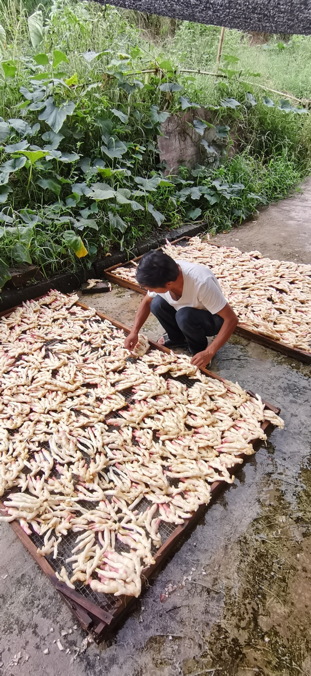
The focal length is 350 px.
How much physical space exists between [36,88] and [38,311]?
3088 millimetres

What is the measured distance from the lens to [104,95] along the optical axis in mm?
4820

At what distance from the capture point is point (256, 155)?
23.7 ft

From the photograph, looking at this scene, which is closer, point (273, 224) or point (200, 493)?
point (200, 493)

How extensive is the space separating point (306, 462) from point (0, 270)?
3.00m

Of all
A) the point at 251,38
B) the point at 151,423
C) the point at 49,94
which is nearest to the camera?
the point at 151,423

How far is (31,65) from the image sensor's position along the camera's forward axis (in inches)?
186

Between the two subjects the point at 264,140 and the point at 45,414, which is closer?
the point at 45,414

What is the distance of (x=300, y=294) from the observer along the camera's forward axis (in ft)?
11.7

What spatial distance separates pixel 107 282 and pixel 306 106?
7.24m

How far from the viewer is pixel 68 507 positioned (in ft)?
5.75

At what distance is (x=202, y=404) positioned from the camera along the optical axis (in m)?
2.32

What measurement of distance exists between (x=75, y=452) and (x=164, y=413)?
23.3 inches

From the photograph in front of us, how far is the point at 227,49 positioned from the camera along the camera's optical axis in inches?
371

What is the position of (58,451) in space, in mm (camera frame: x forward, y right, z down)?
(2072, -570, 663)

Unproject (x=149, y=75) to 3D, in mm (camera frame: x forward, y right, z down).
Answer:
(5344, -97, -3949)

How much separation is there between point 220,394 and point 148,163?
4.21 metres

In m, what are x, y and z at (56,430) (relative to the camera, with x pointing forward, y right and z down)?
(2.24, -0.62, 0.59)

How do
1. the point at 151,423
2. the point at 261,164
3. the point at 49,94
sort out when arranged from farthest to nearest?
the point at 261,164 > the point at 49,94 > the point at 151,423

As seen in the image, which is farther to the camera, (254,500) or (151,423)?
(151,423)

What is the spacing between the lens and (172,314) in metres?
2.81

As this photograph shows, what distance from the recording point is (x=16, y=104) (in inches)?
172

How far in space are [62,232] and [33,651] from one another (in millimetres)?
3538
